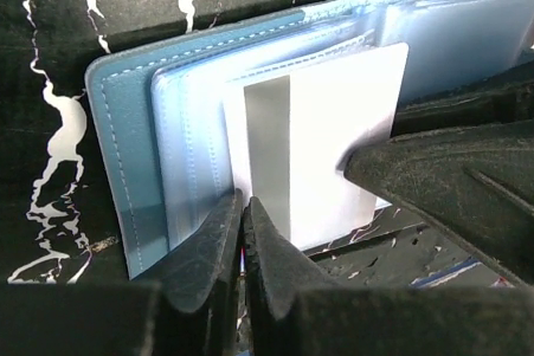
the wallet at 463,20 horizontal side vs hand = right
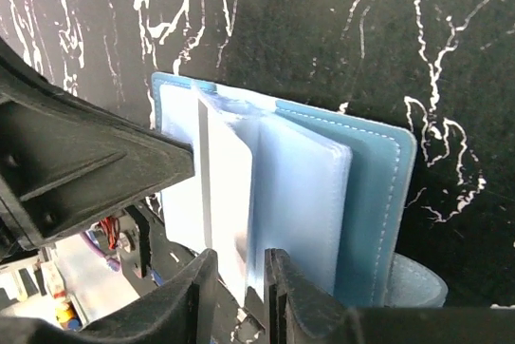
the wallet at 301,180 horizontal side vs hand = right
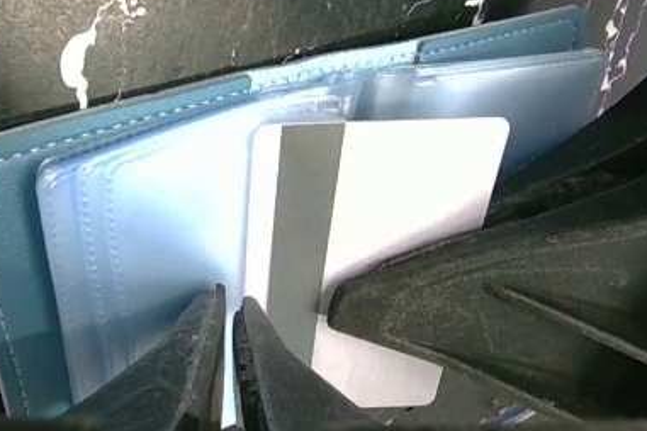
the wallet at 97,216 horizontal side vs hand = left
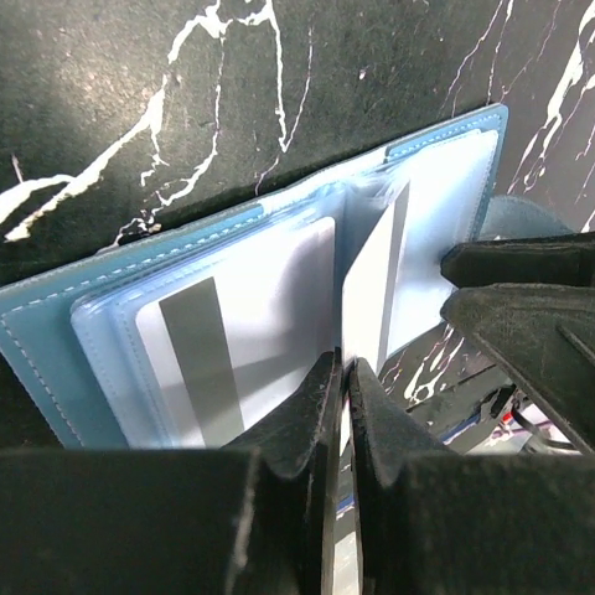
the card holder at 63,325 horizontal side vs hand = left
